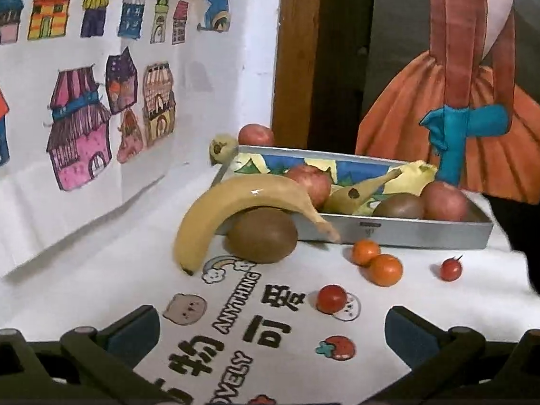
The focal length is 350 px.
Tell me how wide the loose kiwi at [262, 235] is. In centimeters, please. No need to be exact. 7 centimeters.
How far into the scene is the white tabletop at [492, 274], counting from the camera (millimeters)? 352 millimeters.
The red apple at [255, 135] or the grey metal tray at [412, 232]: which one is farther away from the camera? The red apple.
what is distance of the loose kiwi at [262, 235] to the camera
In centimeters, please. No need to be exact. 34 centimeters.
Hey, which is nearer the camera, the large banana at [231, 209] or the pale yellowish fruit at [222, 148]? The large banana.
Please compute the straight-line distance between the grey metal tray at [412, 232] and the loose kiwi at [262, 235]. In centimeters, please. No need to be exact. 17 centimeters.
